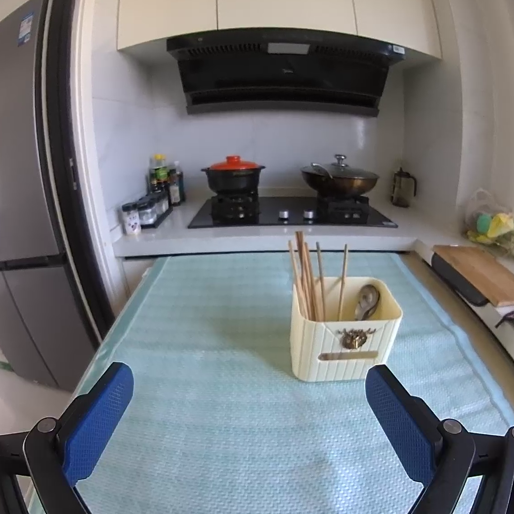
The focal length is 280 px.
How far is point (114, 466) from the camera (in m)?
0.292
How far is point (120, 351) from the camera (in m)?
0.500
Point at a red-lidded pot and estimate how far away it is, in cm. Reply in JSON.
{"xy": [233, 176], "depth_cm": 96.7}
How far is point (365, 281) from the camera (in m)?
0.464
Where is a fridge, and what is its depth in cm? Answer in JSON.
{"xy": [15, 216], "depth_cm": 74.0}
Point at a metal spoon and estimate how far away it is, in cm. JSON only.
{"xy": [368, 298], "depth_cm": 46.0}
